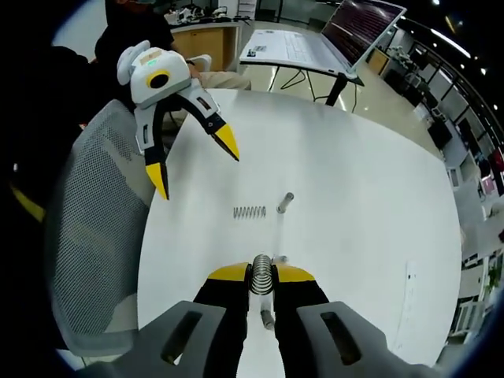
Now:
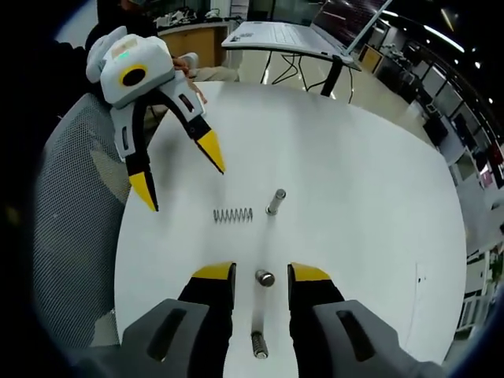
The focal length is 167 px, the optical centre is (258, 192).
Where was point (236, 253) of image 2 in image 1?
[252, 246]
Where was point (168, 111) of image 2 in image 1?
[187, 116]
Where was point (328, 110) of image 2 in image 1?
[333, 120]
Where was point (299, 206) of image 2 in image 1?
[305, 207]
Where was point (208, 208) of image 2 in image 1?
[223, 205]
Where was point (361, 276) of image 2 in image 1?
[358, 270]
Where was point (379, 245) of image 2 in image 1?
[375, 243]
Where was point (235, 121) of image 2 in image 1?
[249, 129]
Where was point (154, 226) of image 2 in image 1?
[177, 221]
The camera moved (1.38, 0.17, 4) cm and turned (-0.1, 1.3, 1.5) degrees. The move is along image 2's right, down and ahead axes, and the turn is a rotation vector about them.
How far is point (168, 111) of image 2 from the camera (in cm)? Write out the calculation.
Same point in image 1: (187, 116)
Lens distortion: too large to triangulate
Depth by eye ≈ 30.5 cm
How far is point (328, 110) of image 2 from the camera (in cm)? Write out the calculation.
Same point in image 1: (333, 120)
Lens distortion: too large to triangulate
Depth by eye ≈ 35.5 cm
